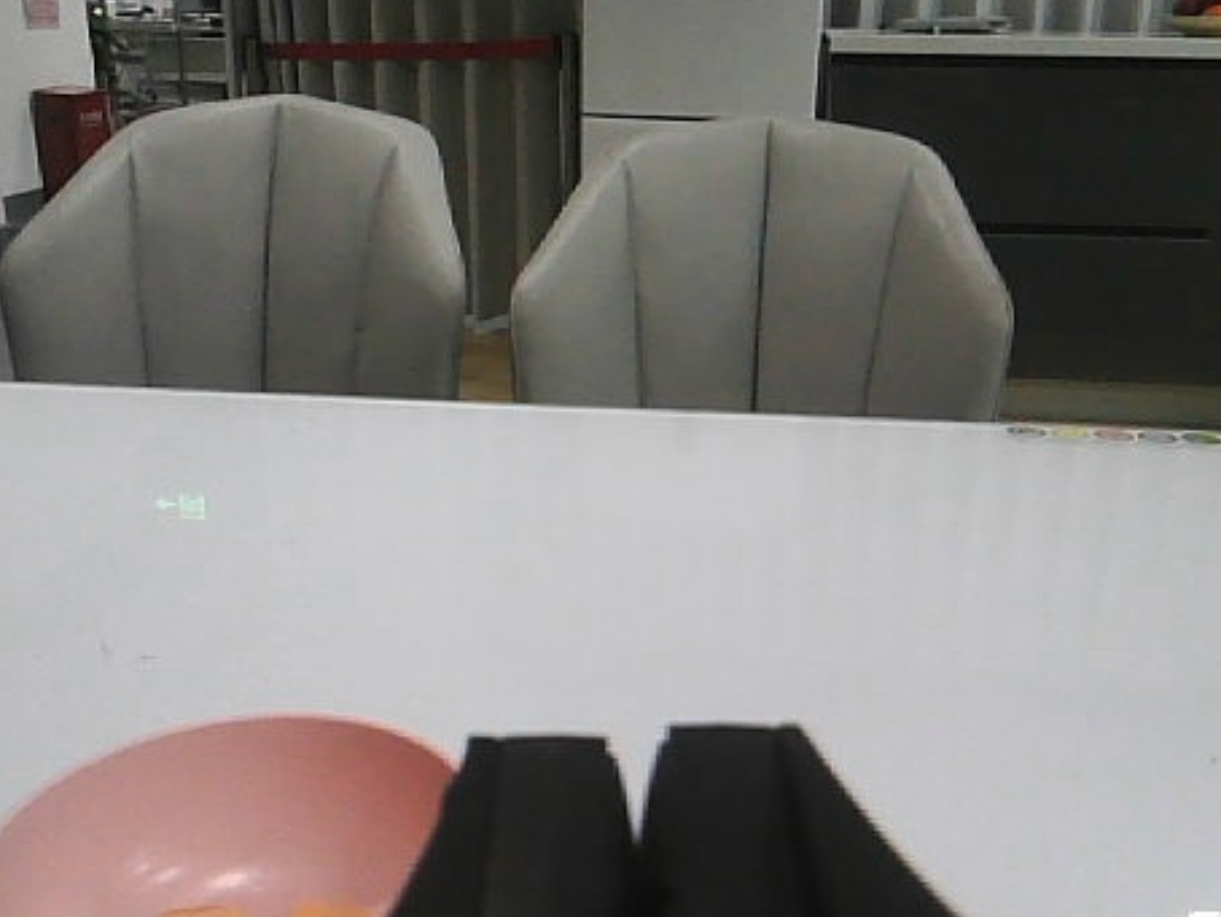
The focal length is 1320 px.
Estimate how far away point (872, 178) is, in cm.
130.6
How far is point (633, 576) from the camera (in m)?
0.663
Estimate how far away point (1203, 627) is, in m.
0.622
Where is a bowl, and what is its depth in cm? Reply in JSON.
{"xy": [264, 816], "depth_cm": 41.3}
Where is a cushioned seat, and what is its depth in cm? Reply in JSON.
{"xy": [256, 243], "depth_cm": 142.6}
